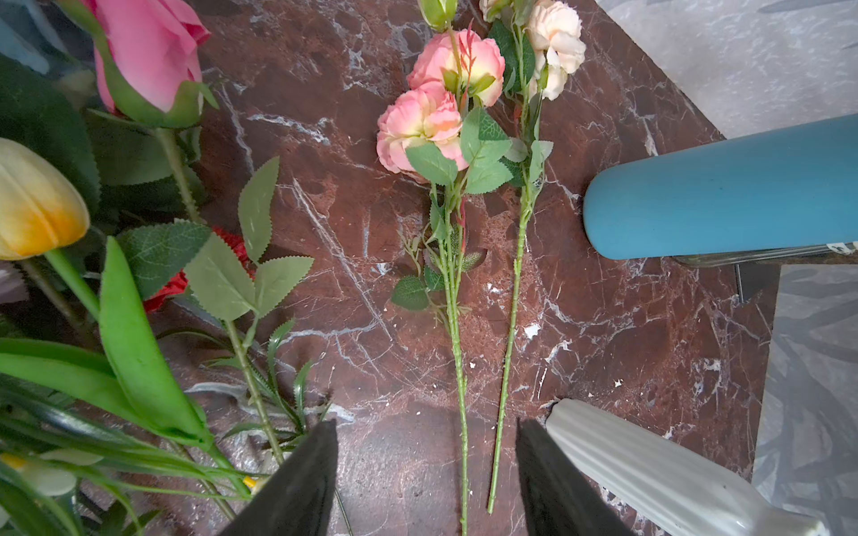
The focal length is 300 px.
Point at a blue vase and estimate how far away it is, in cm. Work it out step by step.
Position in the image: (764, 190)
Edges: (718, 142), (729, 251)
Apparent size = √((729 − 718)² + (251 − 142)²) = 110 px
Actual size ≈ 8.6 cm
Depth = focal length × actual size ÷ apparent size = 300 × 8.6 ÷ 110 = 23.5 cm
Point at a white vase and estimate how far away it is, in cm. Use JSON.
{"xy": [680, 490], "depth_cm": 21.5}
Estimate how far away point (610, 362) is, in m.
0.37
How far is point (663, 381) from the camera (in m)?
0.42
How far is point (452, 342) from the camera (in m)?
0.26
